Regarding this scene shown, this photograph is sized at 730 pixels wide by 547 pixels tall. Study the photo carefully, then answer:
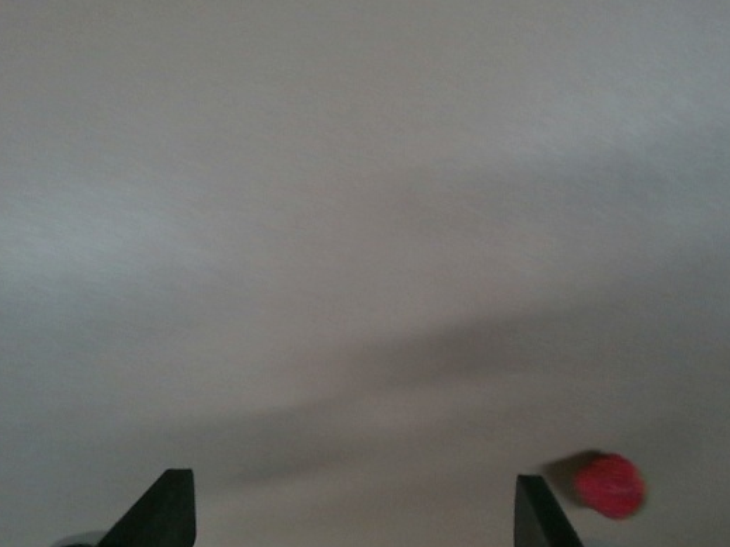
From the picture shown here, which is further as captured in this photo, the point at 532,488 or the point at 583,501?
the point at 583,501

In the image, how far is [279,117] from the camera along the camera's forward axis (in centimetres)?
26.1

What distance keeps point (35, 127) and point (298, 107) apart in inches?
4.80

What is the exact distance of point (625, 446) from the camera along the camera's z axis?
0.279m

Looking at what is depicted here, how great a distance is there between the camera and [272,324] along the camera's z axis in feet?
0.888

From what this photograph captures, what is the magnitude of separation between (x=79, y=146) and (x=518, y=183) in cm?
20.8

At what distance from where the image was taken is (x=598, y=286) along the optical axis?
0.886 ft

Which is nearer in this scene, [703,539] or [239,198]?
[239,198]

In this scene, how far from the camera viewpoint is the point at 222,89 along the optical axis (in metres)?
0.260

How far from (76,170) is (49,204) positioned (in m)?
0.021

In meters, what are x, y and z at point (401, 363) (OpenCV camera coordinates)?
(0.019, 0.046, 0.273)

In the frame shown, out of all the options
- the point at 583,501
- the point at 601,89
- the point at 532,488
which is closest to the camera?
the point at 532,488

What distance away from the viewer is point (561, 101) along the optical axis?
0.261 metres

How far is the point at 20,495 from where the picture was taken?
0.910ft

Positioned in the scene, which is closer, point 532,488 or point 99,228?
point 532,488

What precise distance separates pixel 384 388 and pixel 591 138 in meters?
0.160

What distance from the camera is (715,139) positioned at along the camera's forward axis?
263mm

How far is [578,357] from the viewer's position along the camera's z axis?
274 millimetres

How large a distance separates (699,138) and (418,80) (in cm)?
14.2

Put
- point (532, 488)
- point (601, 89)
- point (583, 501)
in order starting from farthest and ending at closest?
point (583, 501) → point (601, 89) → point (532, 488)

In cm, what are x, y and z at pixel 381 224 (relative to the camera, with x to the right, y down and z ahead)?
(0.8, -2.4, 26.6)

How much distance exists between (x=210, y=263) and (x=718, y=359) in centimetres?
26.5

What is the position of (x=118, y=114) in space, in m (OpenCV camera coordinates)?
(-0.114, -0.073, 0.261)
